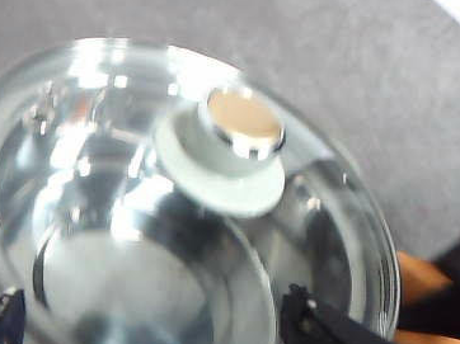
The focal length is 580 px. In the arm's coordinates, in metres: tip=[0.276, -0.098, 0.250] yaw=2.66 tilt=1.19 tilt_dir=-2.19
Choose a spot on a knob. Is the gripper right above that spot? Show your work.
Knob: at (229, 145)
Going straight down, the gripper lands: below the picture
Error right in the picture ≈ 0.049 m
Error up in the picture ≈ 0.125 m
Picture right, in the arm's axes = (cos(yaw), sin(yaw)) = (cos(2.66), sin(2.66)) = (-0.886, 0.463)
Picture up, in the arm's axes = (-sin(yaw), cos(yaw)) = (-0.463, -0.886)
Move = error right * picture right + error up * picture up = 0.049 * (-0.886, 0.463) + 0.125 * (-0.463, -0.886) = (-0.101, -0.088) m
New position = tip + move = (0.276, -0.098) + (-0.101, -0.088) = (0.175, -0.186) m
Distance to move = sqrt((-0.101)^2 + (-0.088)^2) = 0.134 m
Lined up (within 0.02 m)? 0.134 >= 0.02, so no
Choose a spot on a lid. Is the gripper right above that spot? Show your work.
Lid: at (122, 191)
Going straight down, the gripper lands: below the picture
Error right in the picture ≈ 0.030 m
Error up in the picture ≈ 0.219 m
Picture right, in the arm's axes = (cos(yaw), sin(yaw)) = (cos(2.66), sin(2.66)) = (-0.886, 0.463)
Picture up, in the arm's axes = (-sin(yaw), cos(yaw)) = (-0.463, -0.886)
Move = error right * picture right + error up * picture up = 0.030 * (-0.886, 0.463) + 0.219 * (-0.463, -0.886) = (-0.128, -0.180) m
New position = tip + move = (0.276, -0.098) + (-0.128, -0.180) = (0.148, -0.278) m
Distance to move = sqrt((-0.128)^2 + (-0.180)^2) = 0.221 m
Lined up (within 0.02 m)? 0.221 >= 0.02, so no
